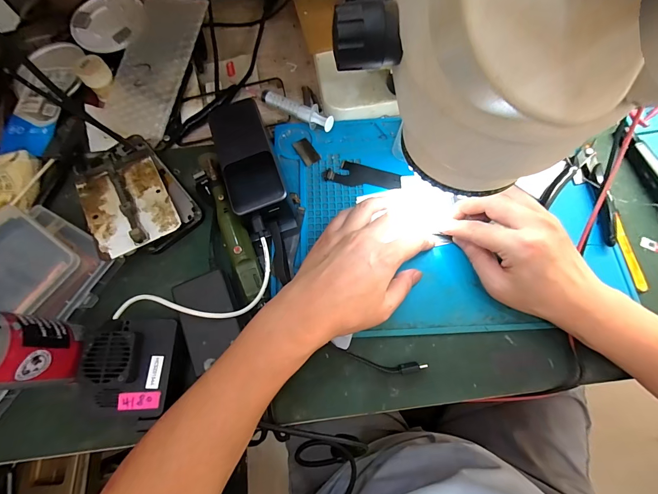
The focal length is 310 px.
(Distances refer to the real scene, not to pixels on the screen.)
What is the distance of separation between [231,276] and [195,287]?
3.8cm

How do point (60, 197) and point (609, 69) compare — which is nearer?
point (609, 69)

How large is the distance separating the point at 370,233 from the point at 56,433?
1.047 feet

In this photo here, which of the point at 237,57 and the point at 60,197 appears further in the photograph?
the point at 237,57

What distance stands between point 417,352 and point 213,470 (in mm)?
187

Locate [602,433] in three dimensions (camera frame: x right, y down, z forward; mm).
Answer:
(838, 571, 963)

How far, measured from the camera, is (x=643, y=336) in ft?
0.79

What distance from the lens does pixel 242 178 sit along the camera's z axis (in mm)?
301

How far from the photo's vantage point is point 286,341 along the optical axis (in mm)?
223

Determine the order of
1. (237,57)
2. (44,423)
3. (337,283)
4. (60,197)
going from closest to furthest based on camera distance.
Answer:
(337,283)
(44,423)
(60,197)
(237,57)

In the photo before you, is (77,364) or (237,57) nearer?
(77,364)

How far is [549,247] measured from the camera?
0.25 metres

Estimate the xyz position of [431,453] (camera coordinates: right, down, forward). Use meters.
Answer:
(0.123, 0.247, 0.376)

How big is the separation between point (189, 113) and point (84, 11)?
0.20m

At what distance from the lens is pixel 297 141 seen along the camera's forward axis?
1.214 ft

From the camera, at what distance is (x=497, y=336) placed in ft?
0.96

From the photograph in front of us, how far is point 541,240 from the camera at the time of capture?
248 mm

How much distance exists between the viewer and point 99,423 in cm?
26.7

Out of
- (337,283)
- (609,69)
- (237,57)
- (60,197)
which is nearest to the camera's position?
(609,69)

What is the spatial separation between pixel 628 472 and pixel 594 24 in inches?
53.26

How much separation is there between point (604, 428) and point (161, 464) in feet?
4.19

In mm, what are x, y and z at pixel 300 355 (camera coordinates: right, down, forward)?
(-20, 79, 229)

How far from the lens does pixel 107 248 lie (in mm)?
303
